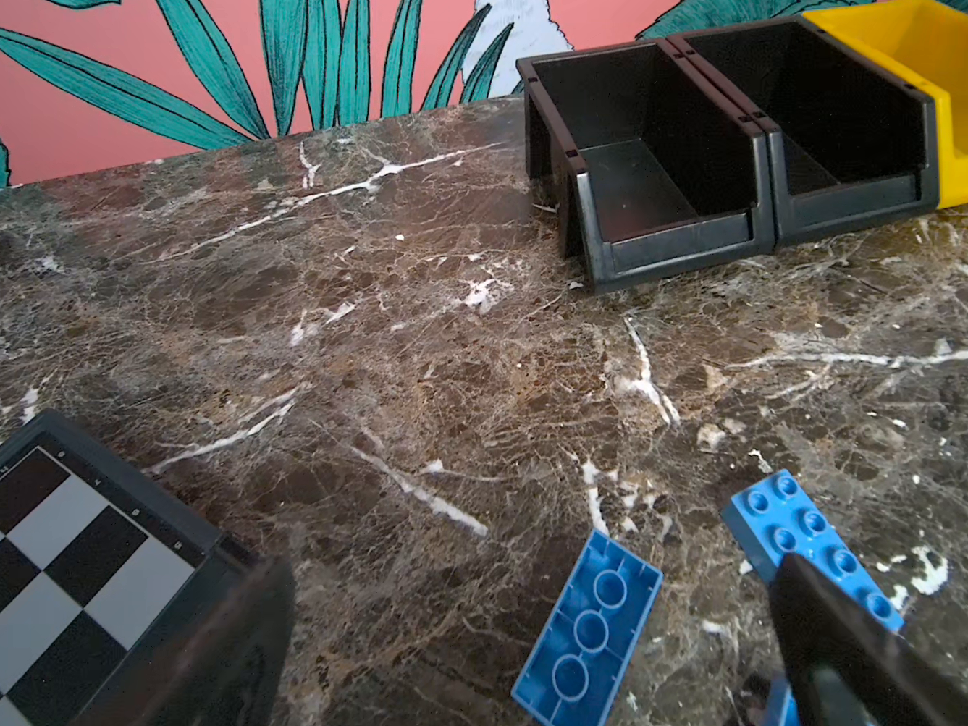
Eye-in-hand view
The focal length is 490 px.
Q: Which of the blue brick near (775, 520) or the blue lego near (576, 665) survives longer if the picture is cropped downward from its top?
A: the blue lego
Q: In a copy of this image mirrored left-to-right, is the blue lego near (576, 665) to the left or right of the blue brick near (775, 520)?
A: right
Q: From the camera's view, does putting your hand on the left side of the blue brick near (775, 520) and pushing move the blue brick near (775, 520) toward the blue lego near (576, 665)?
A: no
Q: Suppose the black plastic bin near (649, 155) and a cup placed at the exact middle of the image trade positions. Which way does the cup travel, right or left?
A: right
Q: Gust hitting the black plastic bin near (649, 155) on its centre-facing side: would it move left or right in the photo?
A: right
